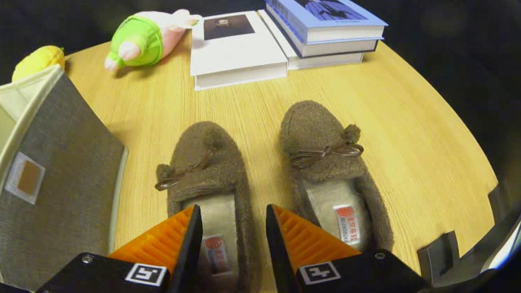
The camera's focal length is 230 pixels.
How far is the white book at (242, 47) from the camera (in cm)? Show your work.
Physical span ≈ 16.1 cm
Opposite edges: (190, 55), (276, 42)
Span in pixels = sqrt((276 - 190)^2 + (55 - 42)^2) = 87 px
Depth = focal length * physical span / span in pixels = 230 * 16.1 / 87 = 42.6 cm
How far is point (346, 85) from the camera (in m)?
0.363
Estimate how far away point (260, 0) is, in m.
0.637
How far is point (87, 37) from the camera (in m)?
0.636
